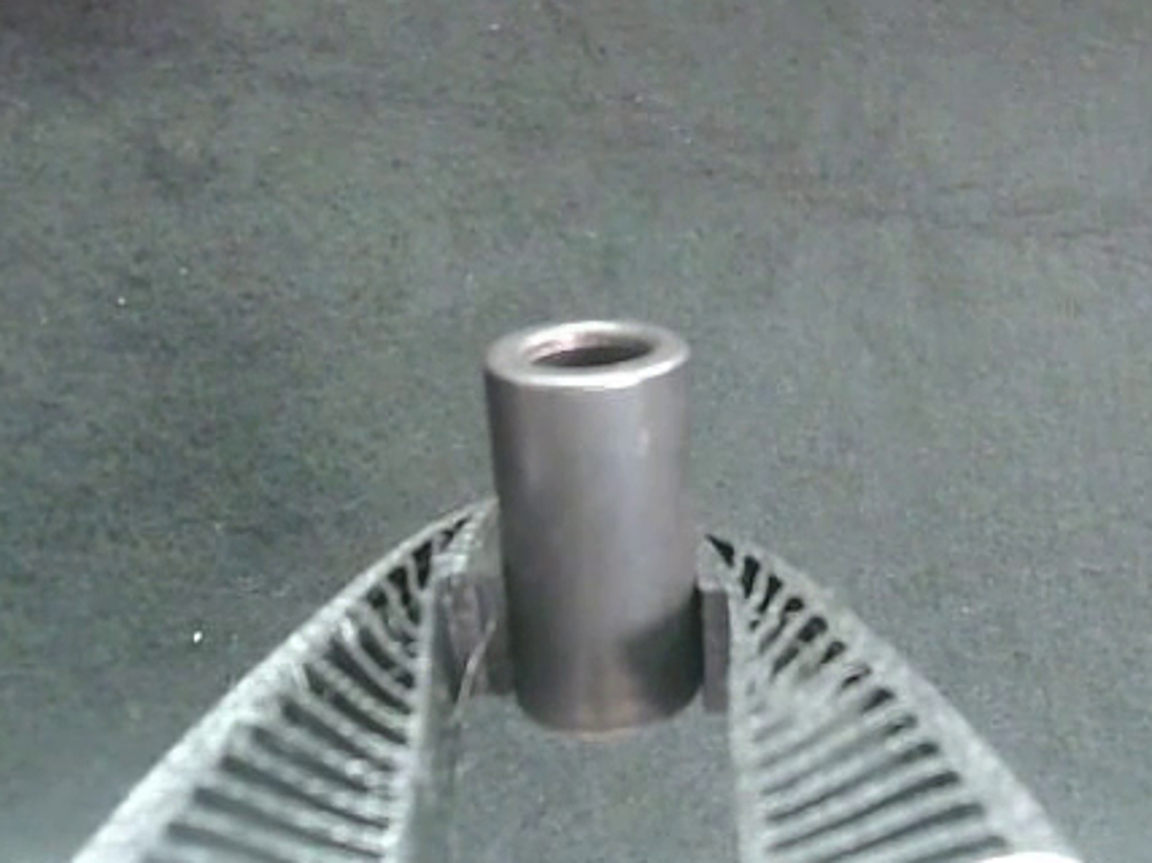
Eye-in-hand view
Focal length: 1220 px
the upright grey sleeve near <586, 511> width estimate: 0.7 in
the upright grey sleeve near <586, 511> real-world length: 1.5 in
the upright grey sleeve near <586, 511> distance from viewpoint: 4.4 in
